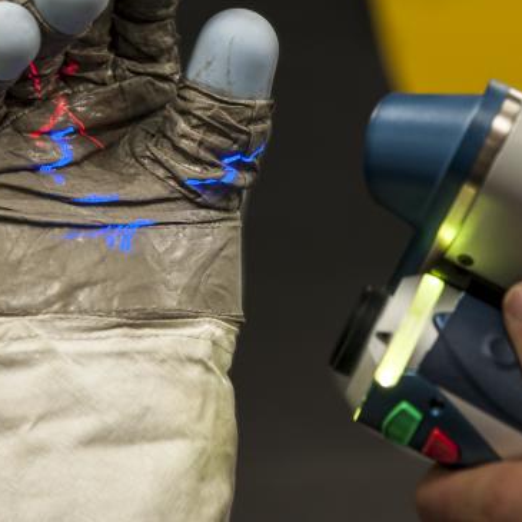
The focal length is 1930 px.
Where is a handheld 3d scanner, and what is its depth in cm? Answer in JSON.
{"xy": [464, 268], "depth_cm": 112.3}
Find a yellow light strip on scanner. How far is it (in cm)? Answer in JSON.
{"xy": [409, 332], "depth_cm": 111.0}
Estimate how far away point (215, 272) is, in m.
1.246
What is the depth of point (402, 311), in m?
1.116
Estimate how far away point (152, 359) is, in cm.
119.7
